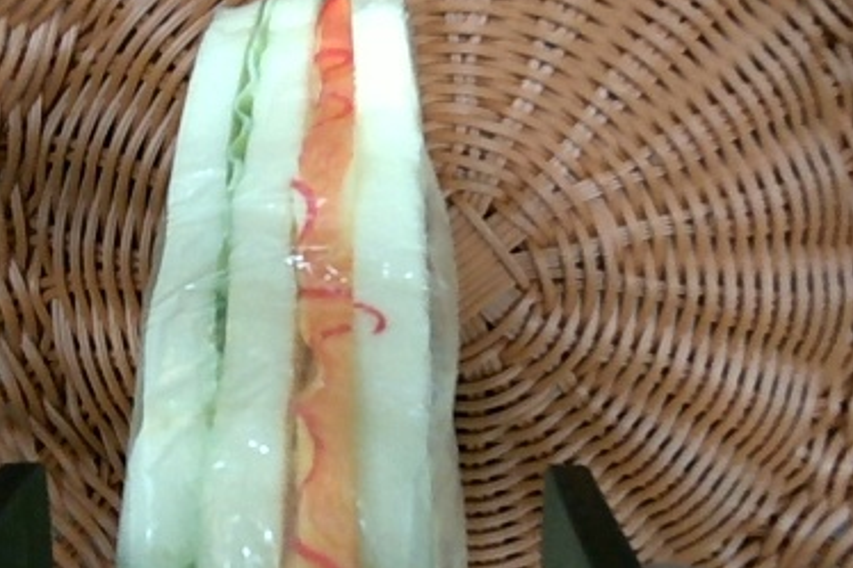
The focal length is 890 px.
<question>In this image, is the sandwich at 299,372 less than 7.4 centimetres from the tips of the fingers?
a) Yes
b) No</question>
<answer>a)</answer>
